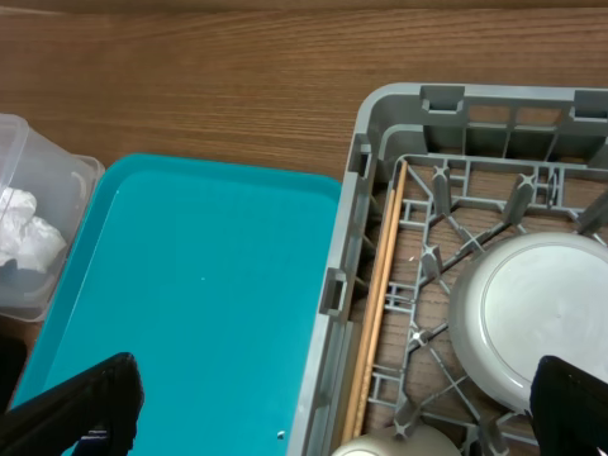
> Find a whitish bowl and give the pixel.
(552,316)
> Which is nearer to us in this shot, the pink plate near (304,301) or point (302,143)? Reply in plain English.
I don't see a pink plate.
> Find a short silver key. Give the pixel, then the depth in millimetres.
I don't see any short silver key in this image.
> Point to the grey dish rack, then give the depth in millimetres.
(369,190), 305 mm
